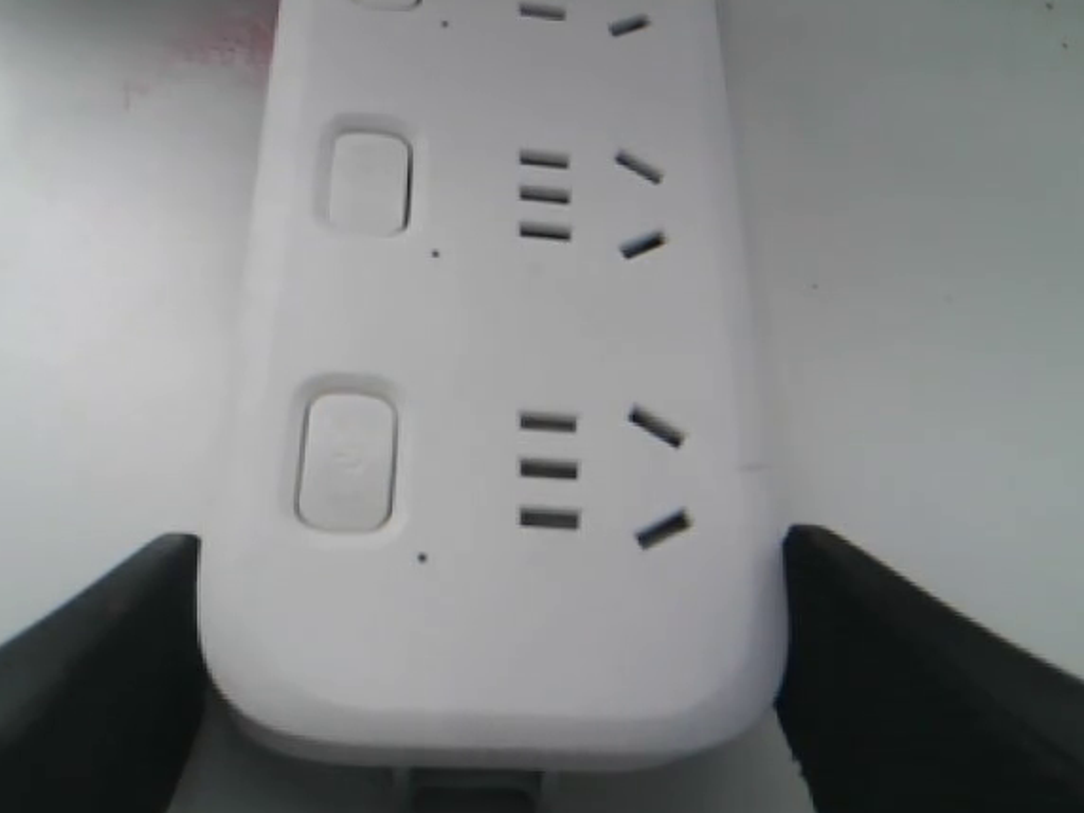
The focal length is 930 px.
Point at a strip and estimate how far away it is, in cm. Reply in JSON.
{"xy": [486, 622], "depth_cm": 9.9}
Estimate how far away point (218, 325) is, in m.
0.149
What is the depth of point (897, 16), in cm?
20.3
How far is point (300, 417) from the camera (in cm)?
10.7
